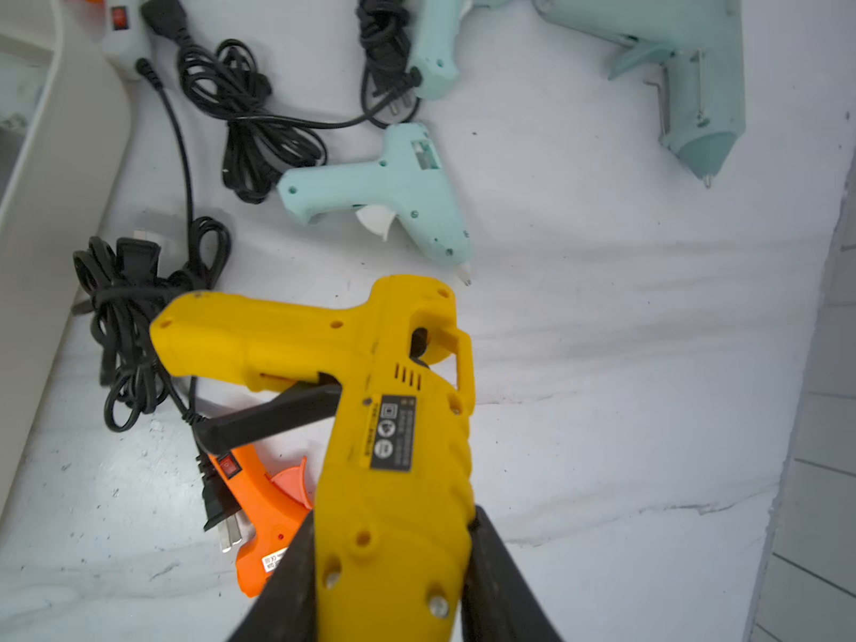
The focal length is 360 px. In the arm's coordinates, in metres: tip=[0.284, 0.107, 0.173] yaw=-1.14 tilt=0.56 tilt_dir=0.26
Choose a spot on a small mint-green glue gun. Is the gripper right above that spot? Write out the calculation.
Small mint-green glue gun: pixel (386, 188)
Spot straight below the gripper: (399, 526)
Offset right in the picture ≈ 0.003 m
Offset up in the picture ≈ 0.142 m
Picture right, in the arm's axes = (cos(yaw), sin(yaw)) = (cos(-1.14), sin(-1.14)) = (0.418, -0.909)
Picture up, in the arm's axes = (-sin(yaw), cos(yaw)) = (0.909, 0.418)
Move = offset right * picture right + offset up * picture up = 0.003 * (0.418, -0.909) + 0.142 * (0.909, 0.418) = (0.130, 0.057) m
Target = tip + move = (0.284, 0.107) + (0.130, 0.057) = (0.414, 0.164) m
Distance to move = sqrt(0.130^2 + 0.057^2) = 0.142 m
Lined up (within 0.02 m)? 0.142 >= 0.02, so no
